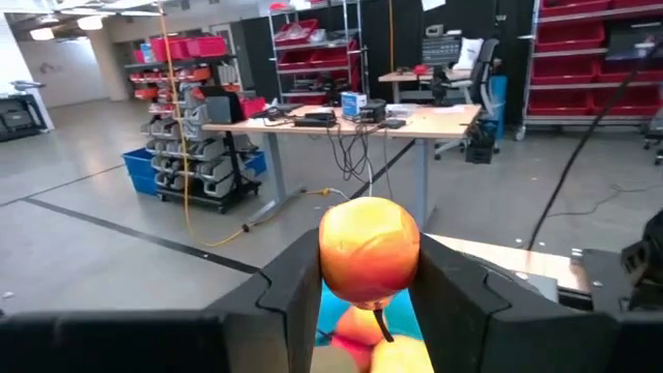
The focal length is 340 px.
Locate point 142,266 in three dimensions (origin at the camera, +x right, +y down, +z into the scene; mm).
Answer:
(-1272, 513, 2208)

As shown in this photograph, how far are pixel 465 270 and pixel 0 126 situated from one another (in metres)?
7.348

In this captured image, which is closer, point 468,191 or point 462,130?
point 462,130

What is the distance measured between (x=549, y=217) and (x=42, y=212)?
4356 mm

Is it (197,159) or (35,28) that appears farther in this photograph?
(35,28)

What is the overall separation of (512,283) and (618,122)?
4.445 metres

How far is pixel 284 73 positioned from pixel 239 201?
2.481 metres

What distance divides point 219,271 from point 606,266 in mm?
1975

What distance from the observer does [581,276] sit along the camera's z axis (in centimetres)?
50.6

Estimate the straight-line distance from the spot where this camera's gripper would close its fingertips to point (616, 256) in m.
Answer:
0.606

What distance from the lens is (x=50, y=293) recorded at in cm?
203.9

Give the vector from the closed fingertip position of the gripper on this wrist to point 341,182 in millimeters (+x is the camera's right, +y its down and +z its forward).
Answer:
(56, -80, 3037)

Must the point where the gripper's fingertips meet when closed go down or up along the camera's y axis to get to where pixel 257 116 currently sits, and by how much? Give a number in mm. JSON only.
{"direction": "up", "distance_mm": 529}

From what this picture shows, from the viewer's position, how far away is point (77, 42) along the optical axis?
17.979ft

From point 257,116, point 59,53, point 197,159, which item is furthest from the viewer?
point 59,53

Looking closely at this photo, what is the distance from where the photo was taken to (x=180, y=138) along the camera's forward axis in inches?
106.97

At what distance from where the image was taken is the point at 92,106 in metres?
5.971

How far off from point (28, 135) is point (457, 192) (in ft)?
22.033

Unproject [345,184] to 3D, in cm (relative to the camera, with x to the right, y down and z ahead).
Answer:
(10.3, -4.1, 308.4)

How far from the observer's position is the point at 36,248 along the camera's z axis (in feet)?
8.424

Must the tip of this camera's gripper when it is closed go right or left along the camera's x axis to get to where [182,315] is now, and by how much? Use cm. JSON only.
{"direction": "left", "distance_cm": 2.6}

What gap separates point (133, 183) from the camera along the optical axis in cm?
352.0

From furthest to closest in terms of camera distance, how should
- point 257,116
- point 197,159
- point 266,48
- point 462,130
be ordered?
point 266,48, point 197,159, point 257,116, point 462,130

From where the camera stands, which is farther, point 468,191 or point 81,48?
point 81,48

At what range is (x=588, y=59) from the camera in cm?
330.1

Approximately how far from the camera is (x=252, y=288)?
0.220 ft

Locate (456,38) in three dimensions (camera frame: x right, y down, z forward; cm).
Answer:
(134.1, -165.3, 366.1)
